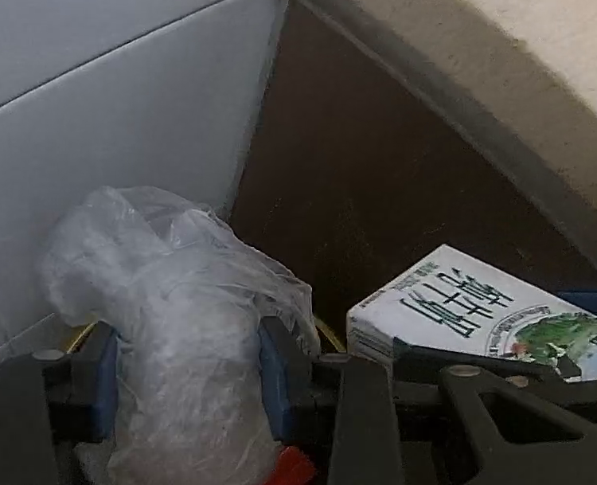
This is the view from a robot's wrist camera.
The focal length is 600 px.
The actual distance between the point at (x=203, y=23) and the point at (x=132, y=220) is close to 19.6 cm.
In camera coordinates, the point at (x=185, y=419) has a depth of 12.5 cm.
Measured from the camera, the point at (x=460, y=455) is 8.2 cm away.
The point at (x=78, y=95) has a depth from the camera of 27.9 cm.
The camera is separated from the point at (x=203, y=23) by 30.9 cm.
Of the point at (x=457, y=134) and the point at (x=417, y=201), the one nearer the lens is the point at (x=457, y=134).
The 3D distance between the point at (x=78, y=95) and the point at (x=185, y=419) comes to 20.9 cm.
